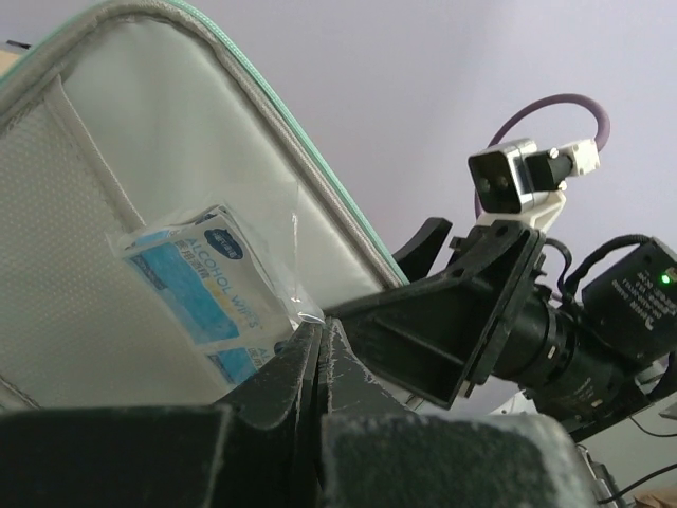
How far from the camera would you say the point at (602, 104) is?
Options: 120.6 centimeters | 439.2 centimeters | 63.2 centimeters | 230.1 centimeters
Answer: 63.2 centimeters
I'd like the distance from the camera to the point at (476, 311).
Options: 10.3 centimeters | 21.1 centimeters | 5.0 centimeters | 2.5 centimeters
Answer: 21.1 centimeters
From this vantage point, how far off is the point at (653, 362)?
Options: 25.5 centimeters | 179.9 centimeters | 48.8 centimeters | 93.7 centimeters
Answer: 25.5 centimeters
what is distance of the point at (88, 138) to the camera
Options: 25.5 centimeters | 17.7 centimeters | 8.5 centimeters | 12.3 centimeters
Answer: 17.7 centimeters
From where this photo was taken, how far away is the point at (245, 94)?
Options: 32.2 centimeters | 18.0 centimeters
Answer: 18.0 centimeters
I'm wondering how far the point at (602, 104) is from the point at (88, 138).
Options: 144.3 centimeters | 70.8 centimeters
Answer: 70.8 centimeters
